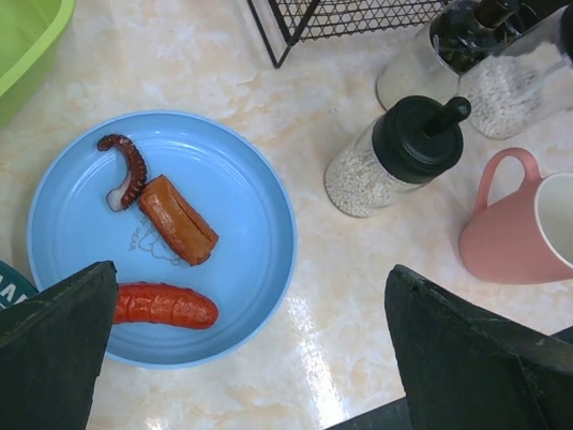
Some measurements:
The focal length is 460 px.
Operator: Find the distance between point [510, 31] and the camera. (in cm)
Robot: Roughly 41.1 cm
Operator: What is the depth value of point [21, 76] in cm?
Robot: Roughly 28.5 cm
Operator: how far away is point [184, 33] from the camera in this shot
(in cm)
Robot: Roughly 42.7 cm
